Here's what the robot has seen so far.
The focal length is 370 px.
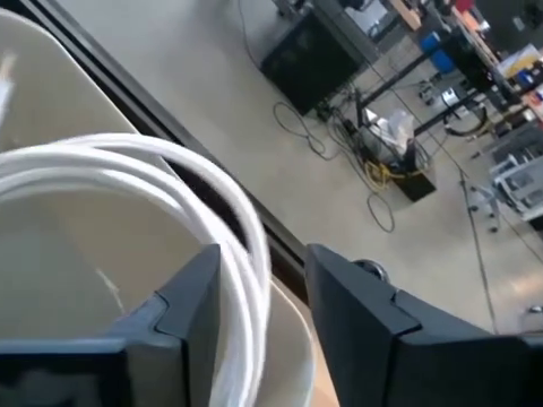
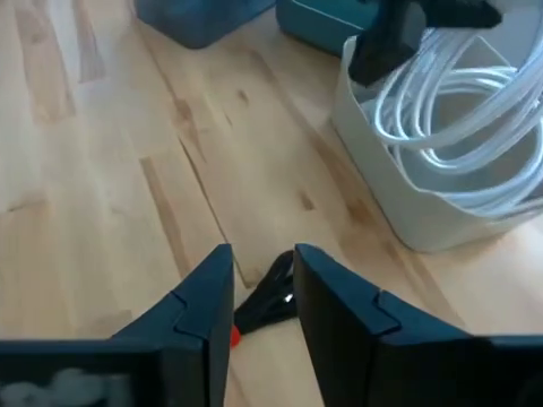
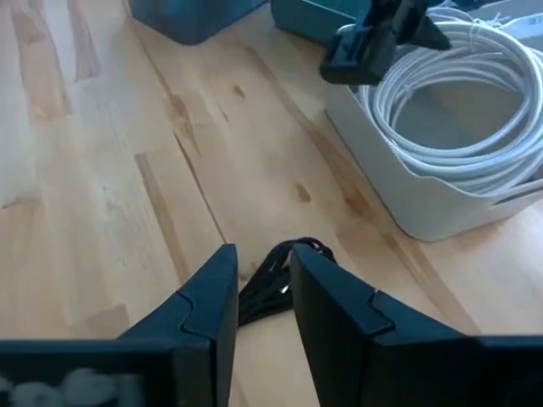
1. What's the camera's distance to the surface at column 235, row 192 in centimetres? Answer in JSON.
{"result_cm": 33}
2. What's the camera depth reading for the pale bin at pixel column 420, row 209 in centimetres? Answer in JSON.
{"result_cm": 29}
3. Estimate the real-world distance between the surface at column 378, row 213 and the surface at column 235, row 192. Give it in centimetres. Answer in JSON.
{"result_cm": 12}
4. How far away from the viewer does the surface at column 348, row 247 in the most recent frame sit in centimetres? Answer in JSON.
{"result_cm": 31}
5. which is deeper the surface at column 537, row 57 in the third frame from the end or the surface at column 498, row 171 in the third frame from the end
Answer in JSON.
{"result": "surface at column 498, row 171 in the third frame from the end"}
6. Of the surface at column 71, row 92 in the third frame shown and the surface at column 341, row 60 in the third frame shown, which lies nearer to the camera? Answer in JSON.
{"result": "surface at column 341, row 60 in the third frame shown"}
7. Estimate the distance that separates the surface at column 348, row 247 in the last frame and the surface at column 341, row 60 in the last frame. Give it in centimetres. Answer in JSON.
{"result_cm": 14}
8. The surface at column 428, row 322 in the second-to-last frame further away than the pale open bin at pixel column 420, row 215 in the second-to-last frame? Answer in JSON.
{"result": false}
